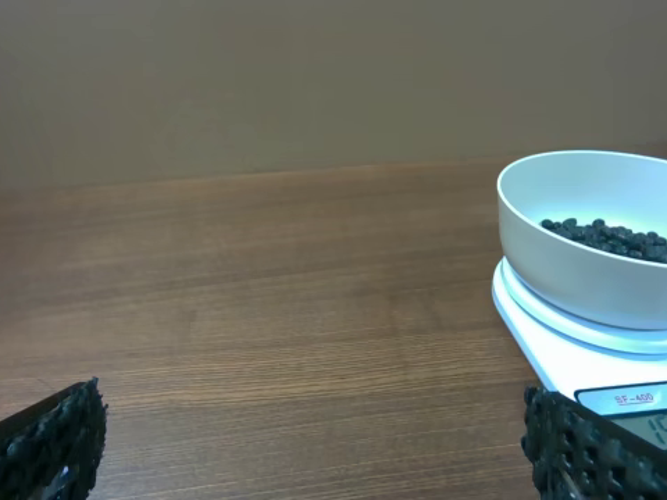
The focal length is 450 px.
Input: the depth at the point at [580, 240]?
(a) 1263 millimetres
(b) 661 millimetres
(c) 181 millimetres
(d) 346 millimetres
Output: d
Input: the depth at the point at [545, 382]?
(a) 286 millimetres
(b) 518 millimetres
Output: a
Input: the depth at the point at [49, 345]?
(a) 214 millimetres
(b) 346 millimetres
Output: b
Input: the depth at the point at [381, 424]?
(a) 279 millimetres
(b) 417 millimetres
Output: a
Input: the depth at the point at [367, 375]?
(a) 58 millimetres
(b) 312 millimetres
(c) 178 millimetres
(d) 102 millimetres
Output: b
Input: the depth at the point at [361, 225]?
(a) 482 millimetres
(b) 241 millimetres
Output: a
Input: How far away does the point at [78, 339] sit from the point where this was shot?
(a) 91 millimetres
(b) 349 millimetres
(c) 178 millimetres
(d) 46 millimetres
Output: b
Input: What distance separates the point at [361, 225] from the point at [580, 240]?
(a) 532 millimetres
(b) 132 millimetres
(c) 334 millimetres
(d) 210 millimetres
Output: d
